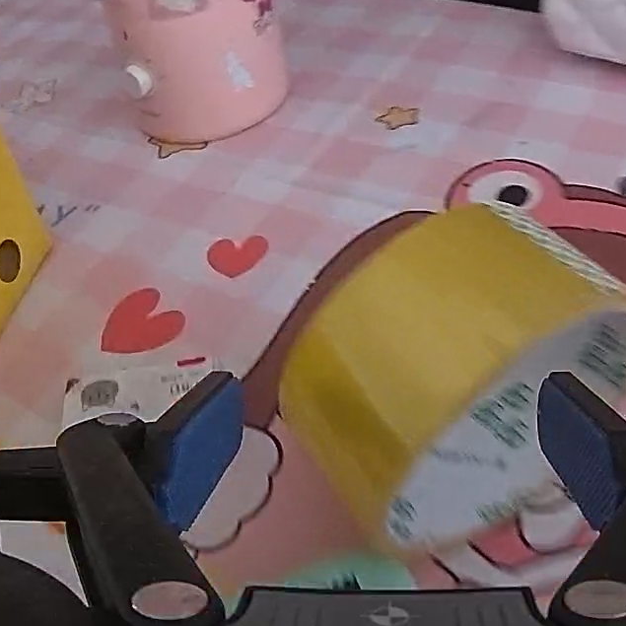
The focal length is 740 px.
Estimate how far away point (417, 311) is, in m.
0.154
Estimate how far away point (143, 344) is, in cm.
25.7
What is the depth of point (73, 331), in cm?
26.4
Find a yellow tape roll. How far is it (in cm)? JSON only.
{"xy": [461, 356], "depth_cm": 14.6}
